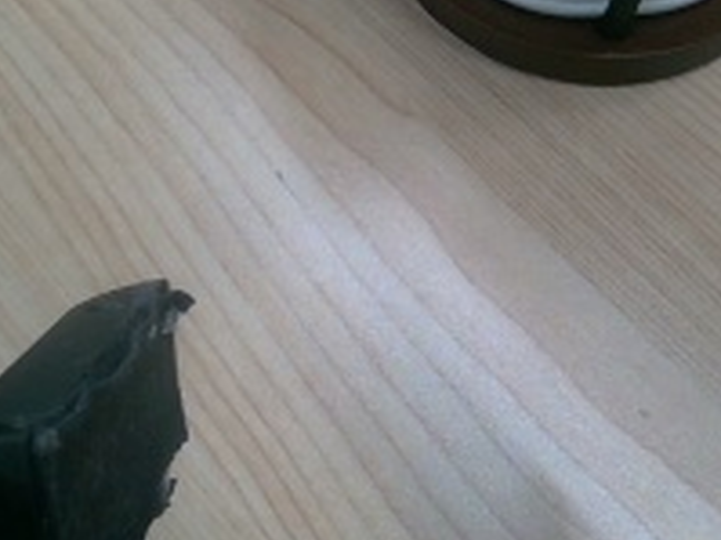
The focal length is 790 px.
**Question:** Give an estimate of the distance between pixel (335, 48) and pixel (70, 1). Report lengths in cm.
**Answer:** About 7.3 cm

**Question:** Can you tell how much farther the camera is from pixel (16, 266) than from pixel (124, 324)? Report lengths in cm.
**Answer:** About 9.5 cm

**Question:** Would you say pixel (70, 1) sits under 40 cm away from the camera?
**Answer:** Yes

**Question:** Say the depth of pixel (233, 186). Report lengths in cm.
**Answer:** About 18.5 cm

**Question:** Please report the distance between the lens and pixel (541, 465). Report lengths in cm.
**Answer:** About 15.4 cm

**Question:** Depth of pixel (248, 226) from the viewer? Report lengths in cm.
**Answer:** About 18.1 cm

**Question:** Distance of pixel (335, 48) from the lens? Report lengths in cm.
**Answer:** About 20.1 cm

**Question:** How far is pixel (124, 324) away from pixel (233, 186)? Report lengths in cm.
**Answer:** About 10.4 cm

